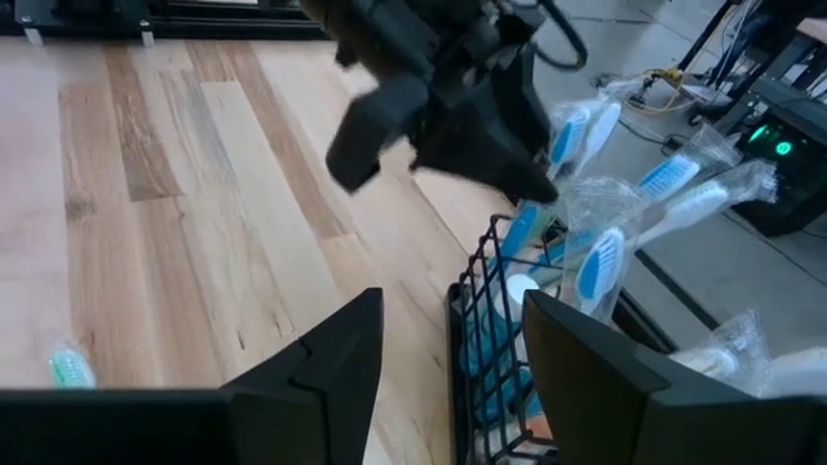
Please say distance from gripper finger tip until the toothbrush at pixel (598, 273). 8.6 cm
